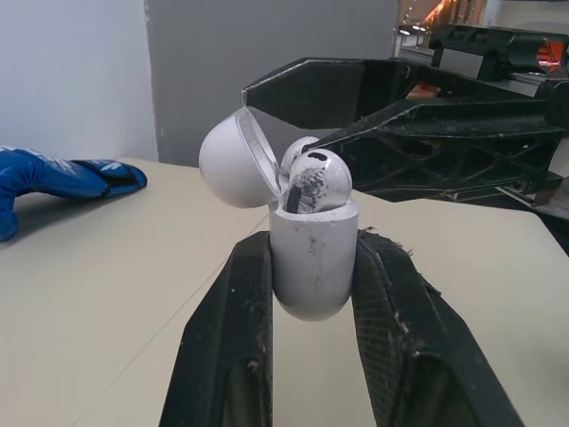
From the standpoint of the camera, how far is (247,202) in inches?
3.40

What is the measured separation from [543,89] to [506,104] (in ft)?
0.050

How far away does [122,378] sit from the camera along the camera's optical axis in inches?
10.74

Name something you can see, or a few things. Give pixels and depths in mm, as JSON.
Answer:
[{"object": "earbud case", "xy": [310, 262], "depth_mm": 80}]

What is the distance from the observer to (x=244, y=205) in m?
0.088

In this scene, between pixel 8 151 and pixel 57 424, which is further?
pixel 8 151

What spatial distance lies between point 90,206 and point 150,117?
37.2 cm

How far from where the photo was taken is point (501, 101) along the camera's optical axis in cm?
10.3

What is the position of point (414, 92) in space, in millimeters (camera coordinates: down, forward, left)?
(-47, 145, -50)

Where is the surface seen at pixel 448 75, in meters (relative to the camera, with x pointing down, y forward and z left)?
(-0.045, 0.122, -0.054)

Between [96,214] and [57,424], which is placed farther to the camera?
[96,214]

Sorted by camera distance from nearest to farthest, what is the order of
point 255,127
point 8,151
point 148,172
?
point 255,127 < point 8,151 < point 148,172

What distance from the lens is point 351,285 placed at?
86mm

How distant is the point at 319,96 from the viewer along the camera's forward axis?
0.142m

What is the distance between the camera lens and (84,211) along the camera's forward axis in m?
0.560

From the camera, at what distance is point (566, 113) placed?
10.7 cm

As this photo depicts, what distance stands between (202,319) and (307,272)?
0.082ft
